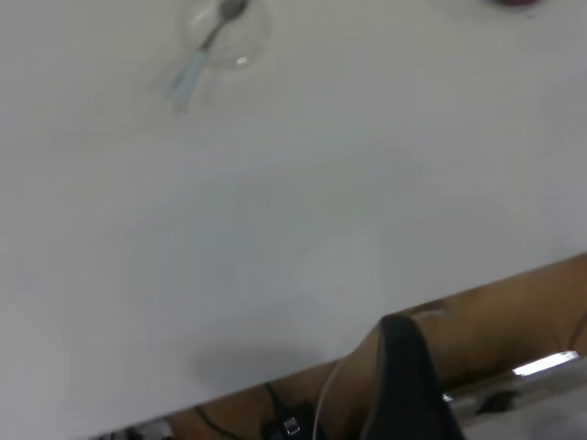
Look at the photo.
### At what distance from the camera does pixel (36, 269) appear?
about 51.3 centimetres

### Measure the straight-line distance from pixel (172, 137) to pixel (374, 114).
about 19.6 centimetres

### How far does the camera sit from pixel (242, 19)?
about 55.8 centimetres

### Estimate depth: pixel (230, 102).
about 54.5 centimetres

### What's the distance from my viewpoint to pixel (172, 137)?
about 53.8 centimetres

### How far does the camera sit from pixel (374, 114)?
about 54.8 centimetres

